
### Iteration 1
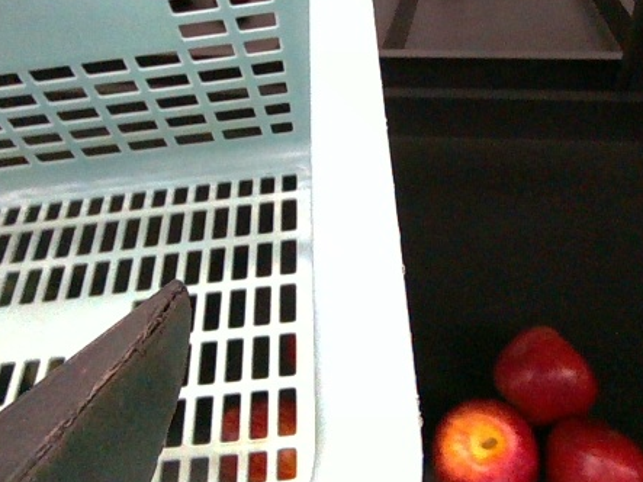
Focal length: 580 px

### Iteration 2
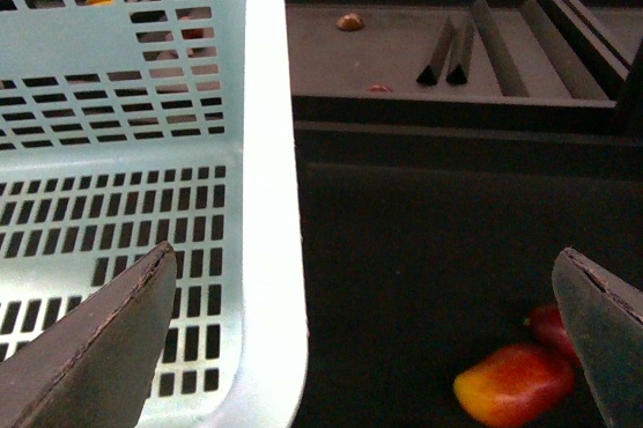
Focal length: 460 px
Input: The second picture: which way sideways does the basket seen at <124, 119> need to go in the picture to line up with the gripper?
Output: right
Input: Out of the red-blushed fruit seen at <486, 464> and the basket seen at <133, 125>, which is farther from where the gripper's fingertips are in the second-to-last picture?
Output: red-blushed fruit
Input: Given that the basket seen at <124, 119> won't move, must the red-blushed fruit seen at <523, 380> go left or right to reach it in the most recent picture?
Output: left
